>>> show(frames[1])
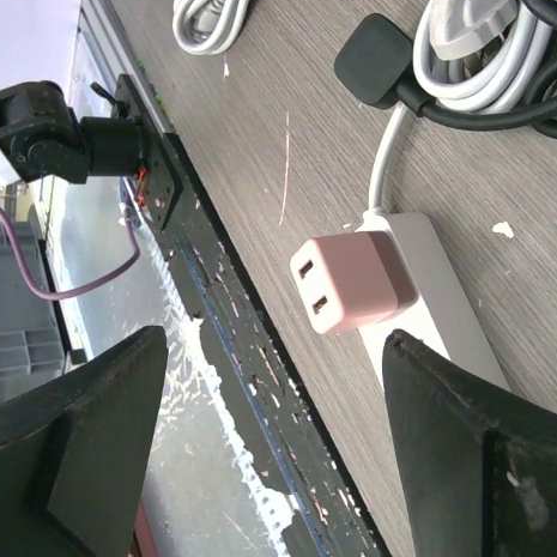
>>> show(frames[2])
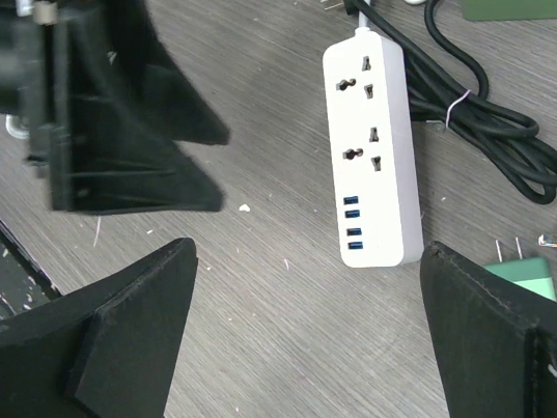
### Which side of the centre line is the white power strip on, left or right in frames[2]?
right

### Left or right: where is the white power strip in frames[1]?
right

